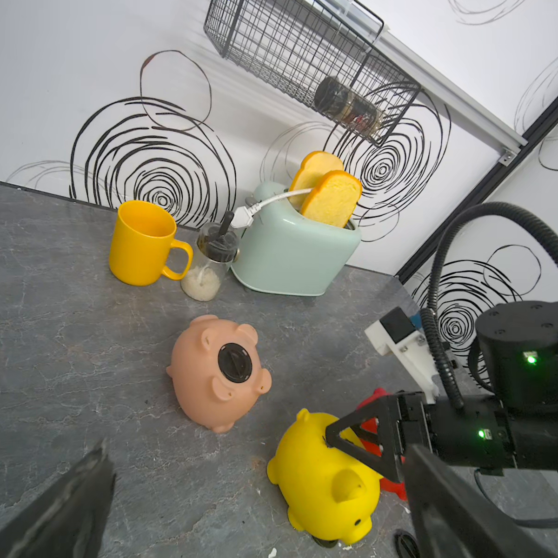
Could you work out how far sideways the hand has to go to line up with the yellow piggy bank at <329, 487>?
Right 7.2cm.
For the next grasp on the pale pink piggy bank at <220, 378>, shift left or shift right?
Left.
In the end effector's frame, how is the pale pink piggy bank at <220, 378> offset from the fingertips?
Left 3.7cm, then down 14.2cm, then forward 18.4cm.
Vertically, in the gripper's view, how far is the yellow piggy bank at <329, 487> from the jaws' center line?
Down 22.2cm.
